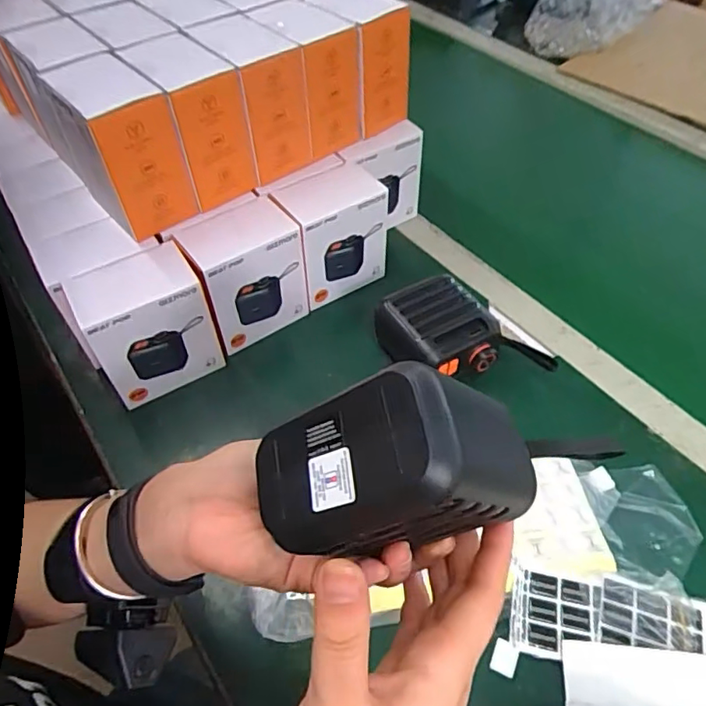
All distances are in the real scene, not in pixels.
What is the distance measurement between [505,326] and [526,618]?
0.913ft

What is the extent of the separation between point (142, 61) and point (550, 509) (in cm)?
48.7

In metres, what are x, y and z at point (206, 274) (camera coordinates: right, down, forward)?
(-0.122, -0.065, 0.455)

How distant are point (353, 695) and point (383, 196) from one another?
43.3 cm

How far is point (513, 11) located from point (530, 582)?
1.076 meters

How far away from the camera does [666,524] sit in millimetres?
419

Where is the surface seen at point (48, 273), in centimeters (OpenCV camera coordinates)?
(-25.2, -6.5, 45.3)

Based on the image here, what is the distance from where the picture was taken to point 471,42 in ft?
3.414

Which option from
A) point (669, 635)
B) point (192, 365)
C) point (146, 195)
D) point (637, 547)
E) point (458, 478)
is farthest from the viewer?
point (192, 365)

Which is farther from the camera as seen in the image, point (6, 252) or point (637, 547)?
point (6, 252)

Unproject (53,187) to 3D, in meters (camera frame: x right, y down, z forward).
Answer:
(-0.291, -0.161, 0.532)

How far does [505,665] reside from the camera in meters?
0.366

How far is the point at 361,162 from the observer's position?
570mm

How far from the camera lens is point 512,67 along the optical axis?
0.978m

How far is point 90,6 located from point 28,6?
57 mm

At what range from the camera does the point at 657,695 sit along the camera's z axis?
34.0cm

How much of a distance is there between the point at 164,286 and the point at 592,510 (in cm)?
38.0

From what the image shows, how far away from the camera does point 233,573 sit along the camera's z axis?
0.248m

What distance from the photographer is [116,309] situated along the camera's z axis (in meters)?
0.423

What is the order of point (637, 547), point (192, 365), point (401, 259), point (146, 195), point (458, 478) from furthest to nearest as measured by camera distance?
1. point (401, 259)
2. point (192, 365)
3. point (146, 195)
4. point (637, 547)
5. point (458, 478)

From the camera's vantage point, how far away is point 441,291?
51.7 cm

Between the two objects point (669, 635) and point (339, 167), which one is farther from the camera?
point (339, 167)

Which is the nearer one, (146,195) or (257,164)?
(146,195)
